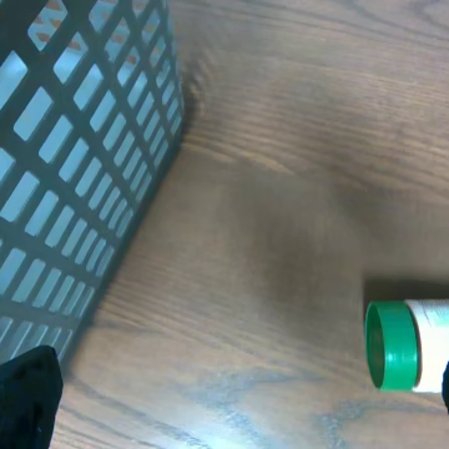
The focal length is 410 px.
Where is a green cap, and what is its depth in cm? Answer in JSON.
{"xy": [391, 334], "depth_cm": 27.5}
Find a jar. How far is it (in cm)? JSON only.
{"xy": [415, 329], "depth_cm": 27.4}
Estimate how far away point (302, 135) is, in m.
0.422
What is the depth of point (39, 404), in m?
0.088
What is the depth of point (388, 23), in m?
0.467
